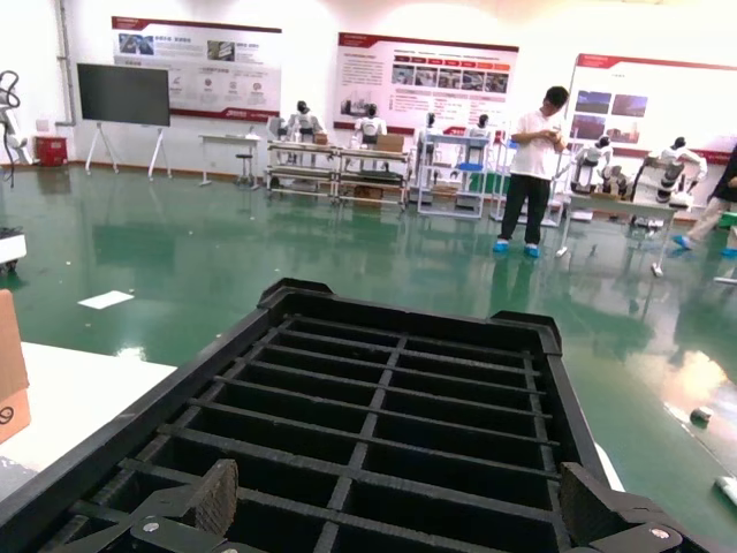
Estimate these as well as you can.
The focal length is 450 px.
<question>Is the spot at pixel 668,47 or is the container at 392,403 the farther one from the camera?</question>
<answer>Of the spot at pixel 668,47 and the container at 392,403, the more remote from the camera is the spot at pixel 668,47.</answer>
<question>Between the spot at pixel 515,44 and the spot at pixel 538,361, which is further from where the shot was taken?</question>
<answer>When the spot at pixel 538,361 and the spot at pixel 515,44 are compared by camera distance, the farther is the spot at pixel 515,44.</answer>
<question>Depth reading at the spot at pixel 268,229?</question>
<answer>The estimated depth of the spot at pixel 268,229 from the camera is 4.61 m.</answer>
